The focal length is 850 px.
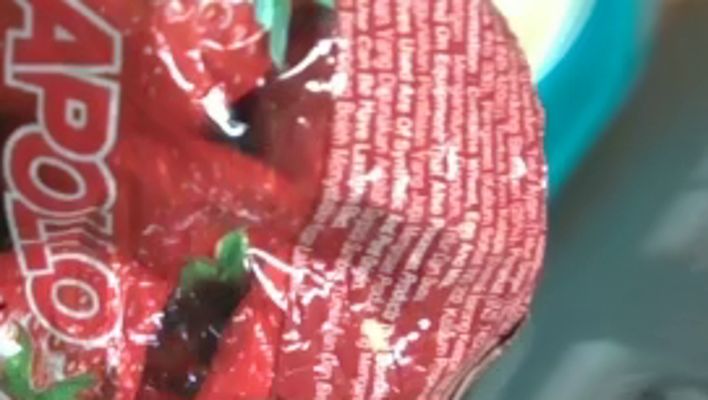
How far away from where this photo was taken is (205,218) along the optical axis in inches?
3.51

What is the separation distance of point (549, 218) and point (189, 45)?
249 mm

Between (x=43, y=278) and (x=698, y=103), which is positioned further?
(x=698, y=103)

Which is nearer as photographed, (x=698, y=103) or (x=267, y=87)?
(x=267, y=87)

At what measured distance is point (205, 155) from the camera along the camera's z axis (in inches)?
3.53

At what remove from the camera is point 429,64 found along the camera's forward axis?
3.90 inches

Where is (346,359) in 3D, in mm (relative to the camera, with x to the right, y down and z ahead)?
(-1, 17, 92)

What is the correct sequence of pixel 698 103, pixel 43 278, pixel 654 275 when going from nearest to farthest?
pixel 43 278
pixel 654 275
pixel 698 103

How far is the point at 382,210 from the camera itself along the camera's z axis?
0.10 meters

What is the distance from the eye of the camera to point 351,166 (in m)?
0.09

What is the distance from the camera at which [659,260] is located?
0.29m

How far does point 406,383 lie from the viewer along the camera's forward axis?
0.315 feet

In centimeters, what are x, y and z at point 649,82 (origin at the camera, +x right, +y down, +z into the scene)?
(10.8, -4.4, 34.7)

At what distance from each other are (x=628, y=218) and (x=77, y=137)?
0.25 m

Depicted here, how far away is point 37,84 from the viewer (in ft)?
0.28

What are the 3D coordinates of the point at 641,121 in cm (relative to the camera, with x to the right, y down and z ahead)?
(10.2, -2.8, 33.4)

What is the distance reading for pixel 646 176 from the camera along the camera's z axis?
0.32m

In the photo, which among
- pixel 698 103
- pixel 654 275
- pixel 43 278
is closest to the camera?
pixel 43 278

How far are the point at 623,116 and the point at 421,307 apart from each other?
0.864ft

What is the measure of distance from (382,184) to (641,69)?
28.2 centimetres

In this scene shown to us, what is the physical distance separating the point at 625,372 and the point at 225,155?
21.0 centimetres

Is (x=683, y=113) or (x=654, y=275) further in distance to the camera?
(x=683, y=113)

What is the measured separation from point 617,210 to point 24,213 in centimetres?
25.7
